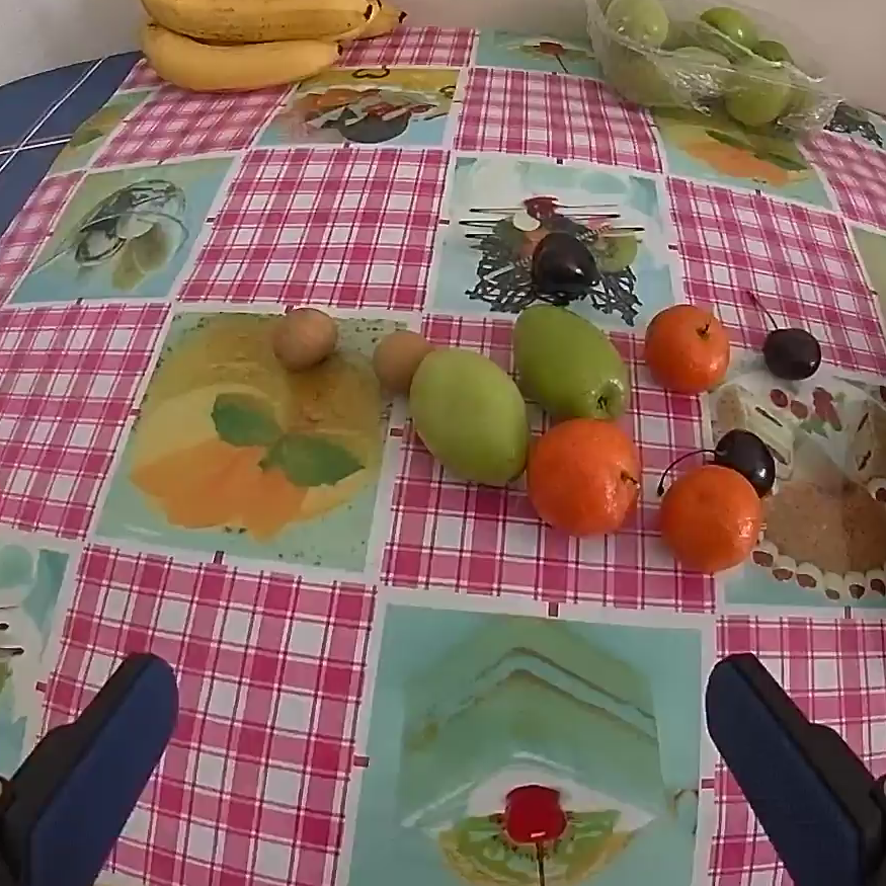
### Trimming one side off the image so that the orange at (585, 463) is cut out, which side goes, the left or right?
right

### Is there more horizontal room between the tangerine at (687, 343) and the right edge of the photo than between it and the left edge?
no

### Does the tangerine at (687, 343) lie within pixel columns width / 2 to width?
yes

